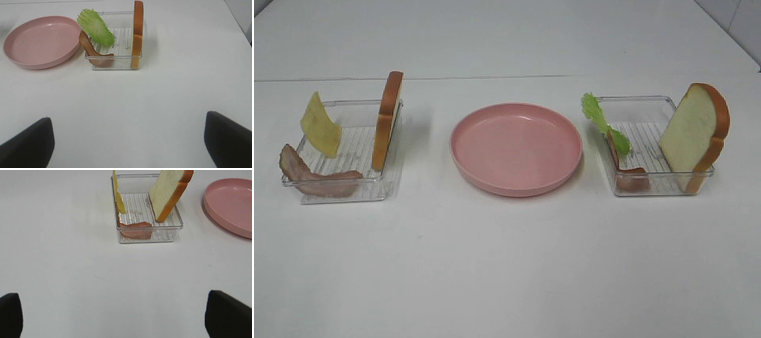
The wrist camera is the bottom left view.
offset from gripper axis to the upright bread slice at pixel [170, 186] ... 12.4 centimeters to the right, 2.1 centimeters up
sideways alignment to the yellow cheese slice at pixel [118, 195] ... 1.7 centimeters to the right
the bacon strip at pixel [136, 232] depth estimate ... 46.6 centimeters
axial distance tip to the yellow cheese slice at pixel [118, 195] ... 43.0 centimeters
